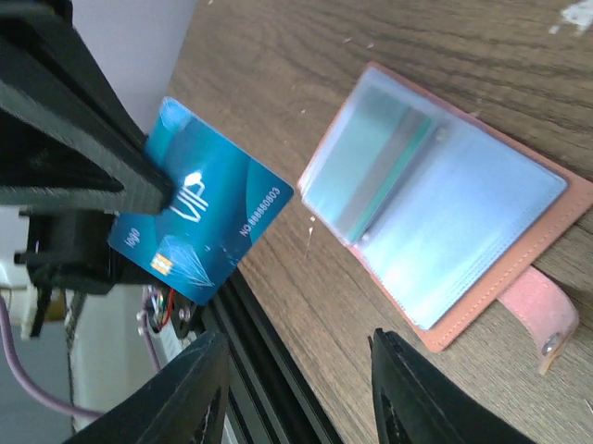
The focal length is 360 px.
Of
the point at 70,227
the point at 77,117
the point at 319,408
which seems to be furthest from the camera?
the point at 70,227

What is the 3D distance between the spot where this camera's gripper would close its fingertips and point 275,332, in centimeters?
20.4

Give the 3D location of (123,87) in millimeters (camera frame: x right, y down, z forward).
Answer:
(-280, -221, 588)

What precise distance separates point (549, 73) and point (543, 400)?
14.5cm

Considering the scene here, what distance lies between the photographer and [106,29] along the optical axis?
0.532m

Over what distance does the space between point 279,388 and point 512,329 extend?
179mm

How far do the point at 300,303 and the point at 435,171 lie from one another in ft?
0.451

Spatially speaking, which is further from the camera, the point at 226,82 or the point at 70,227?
the point at 226,82

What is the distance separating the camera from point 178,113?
0.394 ft

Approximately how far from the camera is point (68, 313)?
0.911 m

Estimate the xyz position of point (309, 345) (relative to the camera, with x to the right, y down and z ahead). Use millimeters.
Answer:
(11, 88, 257)

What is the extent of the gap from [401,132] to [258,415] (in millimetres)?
239

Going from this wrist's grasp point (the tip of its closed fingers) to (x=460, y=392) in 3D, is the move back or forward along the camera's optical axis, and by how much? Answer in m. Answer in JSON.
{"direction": "back", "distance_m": 0.033}

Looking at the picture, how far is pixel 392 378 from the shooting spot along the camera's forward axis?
8.0 centimetres

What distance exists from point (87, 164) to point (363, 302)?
16.8 centimetres

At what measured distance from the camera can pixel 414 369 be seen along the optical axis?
0.071 m

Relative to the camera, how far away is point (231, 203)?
13.4 cm

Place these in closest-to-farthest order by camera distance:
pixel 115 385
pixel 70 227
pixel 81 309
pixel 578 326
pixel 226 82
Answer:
pixel 578 326, pixel 70 227, pixel 226 82, pixel 115 385, pixel 81 309

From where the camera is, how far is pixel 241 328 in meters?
0.327

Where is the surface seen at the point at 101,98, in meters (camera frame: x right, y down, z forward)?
(-0.072, -0.046, 0.133)

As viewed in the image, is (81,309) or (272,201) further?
(81,309)

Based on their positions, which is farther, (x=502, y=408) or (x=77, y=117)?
(x=502, y=408)

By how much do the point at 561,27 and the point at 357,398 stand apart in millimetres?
222

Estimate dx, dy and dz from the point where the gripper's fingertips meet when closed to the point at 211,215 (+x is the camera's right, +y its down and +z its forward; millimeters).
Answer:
(-33, -37, 44)

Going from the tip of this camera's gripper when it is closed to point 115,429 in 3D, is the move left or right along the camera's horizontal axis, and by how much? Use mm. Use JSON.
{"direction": "left", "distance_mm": 28}

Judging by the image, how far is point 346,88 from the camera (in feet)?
0.866

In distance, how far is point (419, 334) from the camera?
0.625ft
